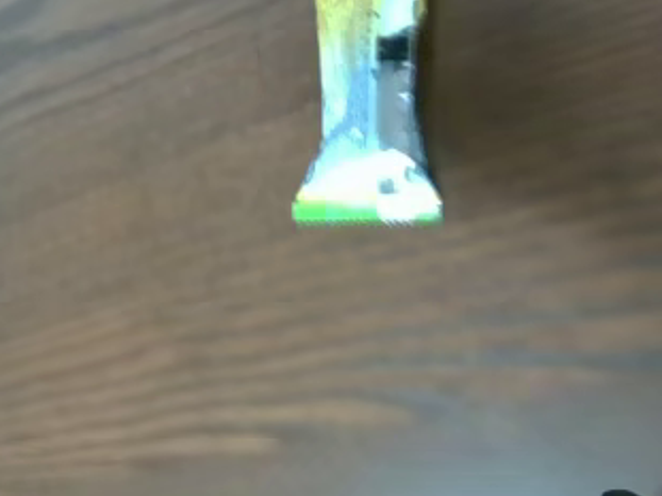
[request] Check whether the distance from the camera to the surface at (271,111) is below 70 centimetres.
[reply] yes
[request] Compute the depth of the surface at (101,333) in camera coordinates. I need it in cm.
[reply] 34 centimetres
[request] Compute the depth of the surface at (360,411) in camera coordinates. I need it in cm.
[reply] 28 centimetres
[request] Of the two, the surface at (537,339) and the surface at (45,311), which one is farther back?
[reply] the surface at (45,311)
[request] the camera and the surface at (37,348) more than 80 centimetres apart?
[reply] no
